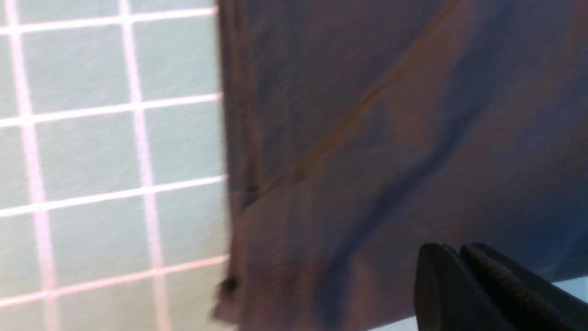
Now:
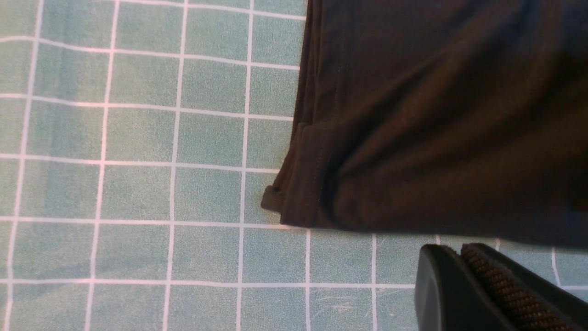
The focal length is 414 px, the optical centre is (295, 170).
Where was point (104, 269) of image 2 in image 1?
out of view
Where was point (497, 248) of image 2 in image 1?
hidden
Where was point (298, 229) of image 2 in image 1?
out of view
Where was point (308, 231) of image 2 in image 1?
out of view
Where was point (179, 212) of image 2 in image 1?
out of view
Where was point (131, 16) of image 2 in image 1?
out of view
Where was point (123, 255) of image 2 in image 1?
out of view
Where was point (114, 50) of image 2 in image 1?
out of view
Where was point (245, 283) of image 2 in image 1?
out of view
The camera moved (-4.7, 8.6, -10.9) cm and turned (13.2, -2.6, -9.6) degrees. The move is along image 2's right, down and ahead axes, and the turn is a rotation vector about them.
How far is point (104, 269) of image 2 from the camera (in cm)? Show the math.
Match in image 1: out of view, so can't triangulate
Depth ≈ 27.4 cm
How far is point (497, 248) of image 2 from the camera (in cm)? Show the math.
Match in image 1: hidden, so can't triangulate
Depth ≈ 31.5 cm
